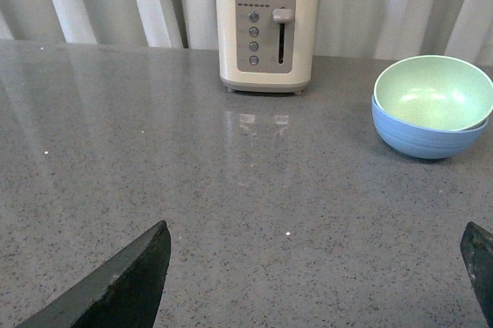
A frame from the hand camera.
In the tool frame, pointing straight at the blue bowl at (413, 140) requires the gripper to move down.
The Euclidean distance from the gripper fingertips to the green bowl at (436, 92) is 41.7 cm.
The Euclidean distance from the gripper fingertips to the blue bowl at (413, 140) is 31.2 cm.
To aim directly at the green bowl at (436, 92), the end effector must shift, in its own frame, down.
